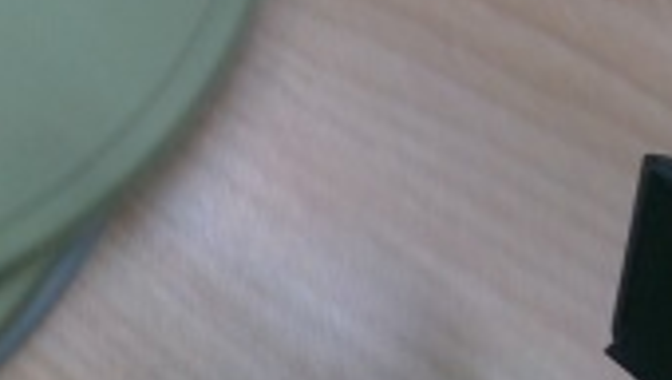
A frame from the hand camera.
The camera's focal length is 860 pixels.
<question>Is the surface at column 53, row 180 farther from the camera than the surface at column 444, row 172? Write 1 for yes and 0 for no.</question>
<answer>0</answer>
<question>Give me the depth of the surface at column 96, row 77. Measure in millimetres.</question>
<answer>~132 mm</answer>
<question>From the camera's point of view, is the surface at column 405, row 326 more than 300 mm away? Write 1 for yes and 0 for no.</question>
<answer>0</answer>
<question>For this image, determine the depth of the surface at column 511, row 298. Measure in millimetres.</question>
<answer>~143 mm</answer>
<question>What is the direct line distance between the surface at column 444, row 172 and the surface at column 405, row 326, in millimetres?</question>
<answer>~27 mm</answer>
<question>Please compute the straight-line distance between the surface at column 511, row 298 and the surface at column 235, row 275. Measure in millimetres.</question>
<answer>~44 mm</answer>
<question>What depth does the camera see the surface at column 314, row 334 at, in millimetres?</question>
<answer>~135 mm</answer>
